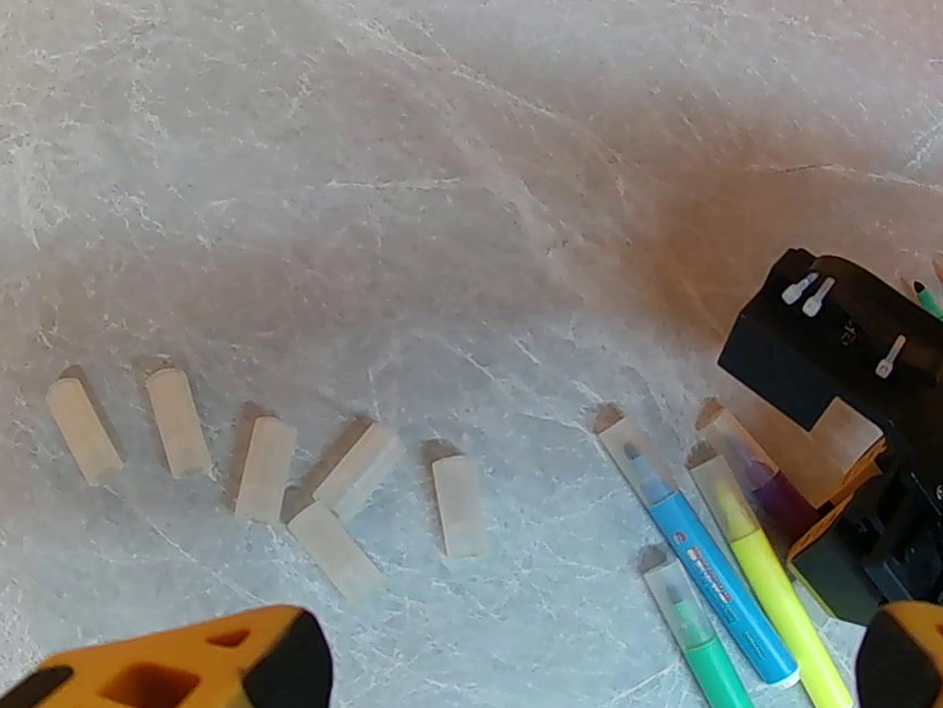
If we cropped this photo down to only its left half, would the translucent whitish pen cap at (627, 444) still be in it? Answer: No.
Could the gripper sweep through the whole left half of the photo and hit the translucent whitish pen cap at (627, 444)? Answer: No.
